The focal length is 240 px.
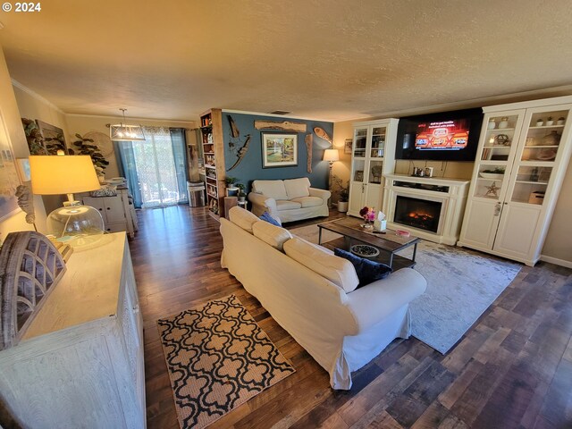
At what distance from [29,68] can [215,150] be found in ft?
9.05

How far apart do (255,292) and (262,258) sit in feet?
1.74

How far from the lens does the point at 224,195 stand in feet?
16.8

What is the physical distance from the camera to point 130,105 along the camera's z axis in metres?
4.24

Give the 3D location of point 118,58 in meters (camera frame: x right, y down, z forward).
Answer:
(-1.46, -1.35, 2.05)

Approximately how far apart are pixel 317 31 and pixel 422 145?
12.0 ft

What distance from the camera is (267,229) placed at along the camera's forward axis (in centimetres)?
221

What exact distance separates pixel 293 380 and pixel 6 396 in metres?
1.43

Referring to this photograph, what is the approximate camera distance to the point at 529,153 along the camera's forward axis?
321cm

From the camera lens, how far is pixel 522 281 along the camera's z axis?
2896 millimetres

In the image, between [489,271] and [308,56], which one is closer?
[308,56]

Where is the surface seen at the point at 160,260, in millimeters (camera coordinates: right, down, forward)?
(-1800, 660, 3389)

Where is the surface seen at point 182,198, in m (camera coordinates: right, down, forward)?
(-3.05, -0.46, 6.99)

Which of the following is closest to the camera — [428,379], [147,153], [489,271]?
[428,379]

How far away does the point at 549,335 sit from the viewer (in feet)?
6.77

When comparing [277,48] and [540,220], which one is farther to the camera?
[540,220]

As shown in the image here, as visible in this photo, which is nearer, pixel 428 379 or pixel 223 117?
pixel 428 379

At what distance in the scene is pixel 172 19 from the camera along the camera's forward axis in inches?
56.7

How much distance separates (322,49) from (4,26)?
6.92ft

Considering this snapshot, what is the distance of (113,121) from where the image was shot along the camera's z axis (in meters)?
5.67

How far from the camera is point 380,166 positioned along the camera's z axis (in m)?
5.05

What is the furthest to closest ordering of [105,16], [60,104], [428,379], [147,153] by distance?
[147,153], [60,104], [428,379], [105,16]

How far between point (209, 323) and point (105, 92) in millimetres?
3391
